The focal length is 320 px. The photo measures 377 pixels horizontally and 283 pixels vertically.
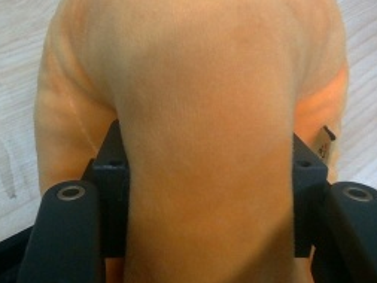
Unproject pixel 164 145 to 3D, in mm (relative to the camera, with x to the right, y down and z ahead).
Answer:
(-5, 1, 73)

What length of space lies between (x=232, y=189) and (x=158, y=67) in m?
0.031

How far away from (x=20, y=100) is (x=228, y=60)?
16.3 centimetres

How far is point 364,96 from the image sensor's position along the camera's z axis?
0.626 ft

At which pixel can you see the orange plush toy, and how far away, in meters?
(200, 77), 0.071 meters

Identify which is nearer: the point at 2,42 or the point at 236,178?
the point at 236,178

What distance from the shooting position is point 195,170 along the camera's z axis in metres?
0.072

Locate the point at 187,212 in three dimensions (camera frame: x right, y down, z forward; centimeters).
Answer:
(0.0, 1.6, 7.2)

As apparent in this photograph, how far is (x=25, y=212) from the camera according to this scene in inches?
6.64

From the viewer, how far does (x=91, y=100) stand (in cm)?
10.5

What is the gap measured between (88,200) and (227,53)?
0.146 ft

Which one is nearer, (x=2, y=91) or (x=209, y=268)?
(x=209, y=268)

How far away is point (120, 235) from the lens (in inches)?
3.16

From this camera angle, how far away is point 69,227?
0.203ft

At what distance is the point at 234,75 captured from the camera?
0.071m

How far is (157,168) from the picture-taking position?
74mm
